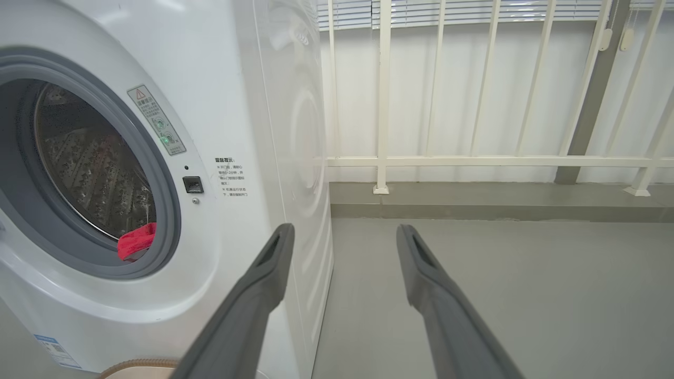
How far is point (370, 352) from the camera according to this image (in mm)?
571

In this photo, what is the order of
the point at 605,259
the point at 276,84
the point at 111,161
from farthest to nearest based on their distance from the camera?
1. the point at 605,259
2. the point at 111,161
3. the point at 276,84

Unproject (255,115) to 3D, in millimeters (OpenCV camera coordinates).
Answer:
(-81, -75, 267)

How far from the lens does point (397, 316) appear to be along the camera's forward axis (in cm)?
66.0

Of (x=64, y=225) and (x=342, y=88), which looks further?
(x=342, y=88)

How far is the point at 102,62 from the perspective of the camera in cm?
26.7

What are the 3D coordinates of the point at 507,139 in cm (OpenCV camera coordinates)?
(74.7, -21.0, 109.0)

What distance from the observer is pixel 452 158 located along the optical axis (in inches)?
42.00

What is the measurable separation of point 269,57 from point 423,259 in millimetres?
291

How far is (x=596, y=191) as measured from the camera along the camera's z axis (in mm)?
1067

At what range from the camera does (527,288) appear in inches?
27.91

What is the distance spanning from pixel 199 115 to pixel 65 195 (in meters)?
0.415

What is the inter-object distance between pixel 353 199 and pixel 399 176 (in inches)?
11.29

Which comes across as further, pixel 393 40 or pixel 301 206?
pixel 393 40

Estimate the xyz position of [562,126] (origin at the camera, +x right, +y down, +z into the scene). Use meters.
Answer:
(0.976, -0.262, 1.061)

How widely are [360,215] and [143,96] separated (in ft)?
2.942

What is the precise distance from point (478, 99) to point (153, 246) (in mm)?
1167

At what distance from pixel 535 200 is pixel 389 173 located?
0.610 metres

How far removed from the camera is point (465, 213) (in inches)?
41.33

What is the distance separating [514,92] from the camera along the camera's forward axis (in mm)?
1015

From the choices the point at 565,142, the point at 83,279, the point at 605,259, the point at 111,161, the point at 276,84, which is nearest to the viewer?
the point at 276,84

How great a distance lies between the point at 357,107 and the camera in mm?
1072

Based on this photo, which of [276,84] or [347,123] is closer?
[276,84]
